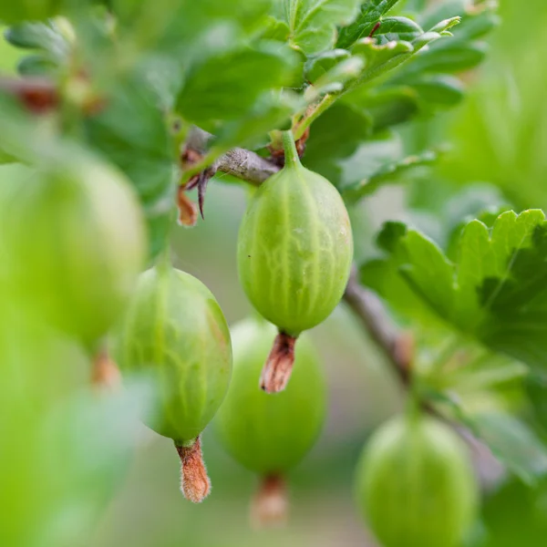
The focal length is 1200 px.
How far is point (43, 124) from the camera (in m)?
0.120
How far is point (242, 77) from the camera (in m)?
0.132
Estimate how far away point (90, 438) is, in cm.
11.7
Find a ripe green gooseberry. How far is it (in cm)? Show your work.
Location: (294, 257)
Edge pixels: (283, 388), (290, 133)
Apparent size = sqrt((290 - 283)^2 + (388 - 133)^2) = 255 px
Physical size ≈ 3.1 cm
Distance = focal length * physical size / apparent size = 1200 * 3.1 / 255 = 14.6 cm
